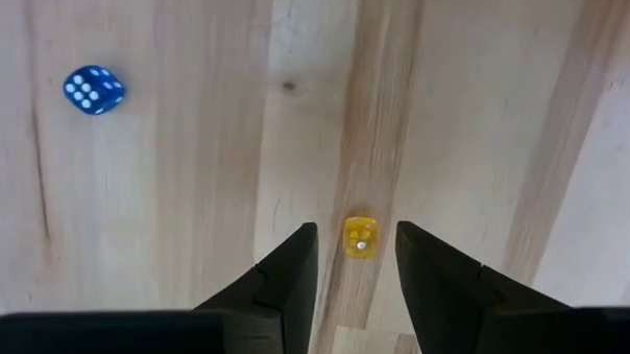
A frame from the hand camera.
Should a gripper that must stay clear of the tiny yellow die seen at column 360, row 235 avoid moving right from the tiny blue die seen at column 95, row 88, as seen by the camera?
yes
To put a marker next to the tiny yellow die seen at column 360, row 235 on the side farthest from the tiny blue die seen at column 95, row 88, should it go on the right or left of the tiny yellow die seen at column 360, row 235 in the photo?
right
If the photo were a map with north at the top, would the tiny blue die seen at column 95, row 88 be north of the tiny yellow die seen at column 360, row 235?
yes
